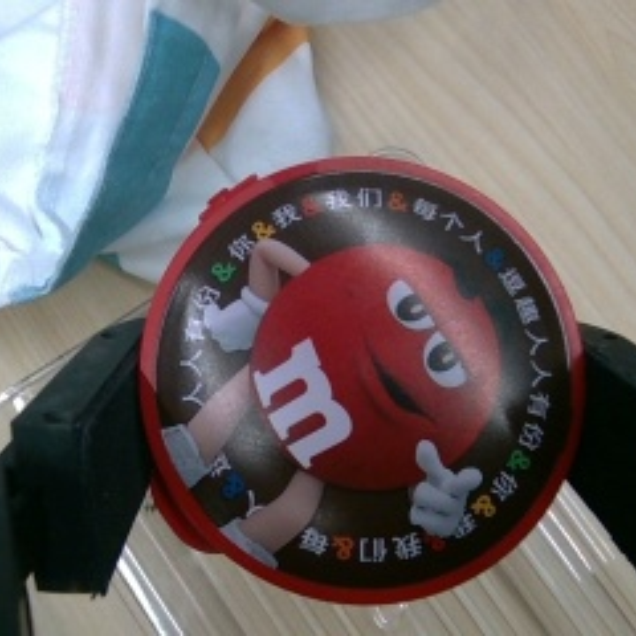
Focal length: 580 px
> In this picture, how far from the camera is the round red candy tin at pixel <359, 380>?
approximately 78mm
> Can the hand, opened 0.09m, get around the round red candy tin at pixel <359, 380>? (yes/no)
yes
